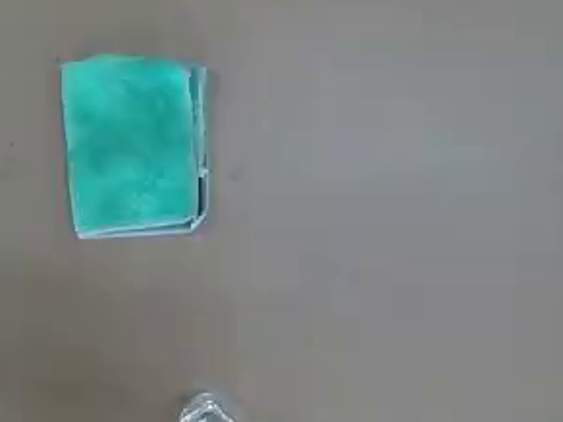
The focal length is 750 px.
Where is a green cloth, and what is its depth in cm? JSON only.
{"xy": [135, 126], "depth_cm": 61.8}
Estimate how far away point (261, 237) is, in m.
0.64
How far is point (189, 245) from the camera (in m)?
0.64
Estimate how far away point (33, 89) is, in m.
0.64
